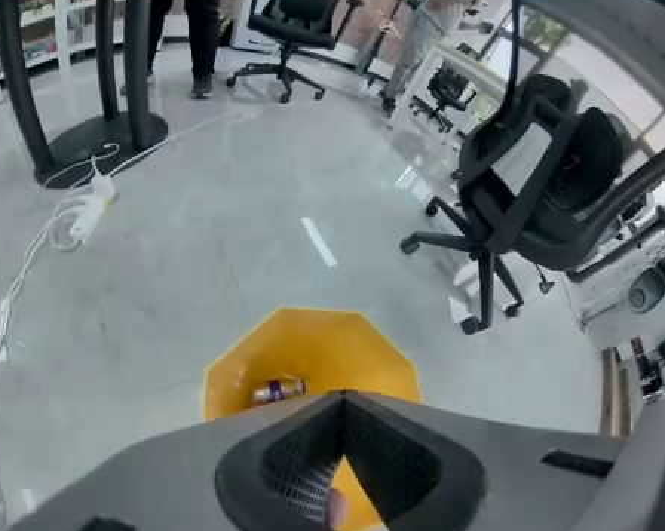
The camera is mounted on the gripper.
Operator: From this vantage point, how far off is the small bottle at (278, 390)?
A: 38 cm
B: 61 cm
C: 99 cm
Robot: A
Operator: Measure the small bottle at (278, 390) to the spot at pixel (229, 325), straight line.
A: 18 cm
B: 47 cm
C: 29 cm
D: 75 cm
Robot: A
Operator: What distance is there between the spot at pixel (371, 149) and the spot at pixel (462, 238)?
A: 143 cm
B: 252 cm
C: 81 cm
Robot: C
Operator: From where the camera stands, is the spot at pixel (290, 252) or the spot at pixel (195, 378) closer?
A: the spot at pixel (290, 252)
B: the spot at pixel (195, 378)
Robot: B
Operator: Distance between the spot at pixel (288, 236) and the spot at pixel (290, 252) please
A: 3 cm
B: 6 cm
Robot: B
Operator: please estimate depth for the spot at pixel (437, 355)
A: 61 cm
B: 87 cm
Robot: A
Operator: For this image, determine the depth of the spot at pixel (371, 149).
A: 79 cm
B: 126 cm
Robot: B
